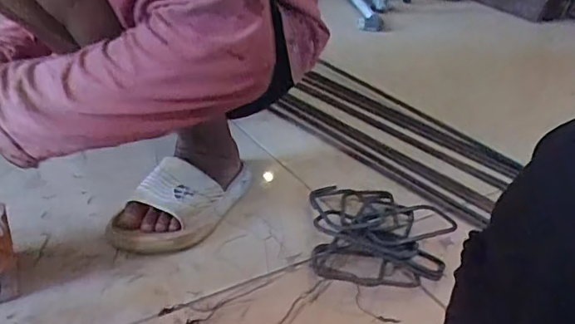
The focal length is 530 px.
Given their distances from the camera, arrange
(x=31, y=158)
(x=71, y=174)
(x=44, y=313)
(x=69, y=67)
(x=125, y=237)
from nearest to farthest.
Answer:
(x=69, y=67) < (x=31, y=158) < (x=44, y=313) < (x=125, y=237) < (x=71, y=174)

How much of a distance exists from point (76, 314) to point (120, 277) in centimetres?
7.0

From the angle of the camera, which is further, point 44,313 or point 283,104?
point 283,104

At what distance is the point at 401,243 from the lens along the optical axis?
728mm

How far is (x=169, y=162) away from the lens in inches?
27.94

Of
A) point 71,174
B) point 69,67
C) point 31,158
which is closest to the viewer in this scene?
point 69,67

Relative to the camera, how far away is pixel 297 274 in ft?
2.263

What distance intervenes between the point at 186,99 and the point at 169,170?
0.264 metres

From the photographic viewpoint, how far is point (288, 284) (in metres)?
0.671

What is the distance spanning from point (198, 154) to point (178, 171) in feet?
0.167

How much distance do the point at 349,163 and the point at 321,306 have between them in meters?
0.341

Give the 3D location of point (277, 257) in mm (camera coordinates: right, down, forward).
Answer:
(-14, 125, 695)

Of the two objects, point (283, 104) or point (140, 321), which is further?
point (283, 104)

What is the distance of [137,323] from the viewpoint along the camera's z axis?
0.590 m

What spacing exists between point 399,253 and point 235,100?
13.83 inches

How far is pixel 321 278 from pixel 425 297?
0.137 meters

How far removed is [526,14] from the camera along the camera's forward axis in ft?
6.981

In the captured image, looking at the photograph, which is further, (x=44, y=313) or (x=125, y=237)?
(x=125, y=237)

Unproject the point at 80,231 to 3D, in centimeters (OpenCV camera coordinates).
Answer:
(-27.0, 9.0, 69.4)

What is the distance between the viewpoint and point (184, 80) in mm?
455

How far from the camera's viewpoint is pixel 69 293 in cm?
60.8

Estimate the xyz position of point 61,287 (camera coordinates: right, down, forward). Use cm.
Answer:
(-26.0, 14.4, 61.1)

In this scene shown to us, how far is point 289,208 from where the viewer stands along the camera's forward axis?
2.821 feet
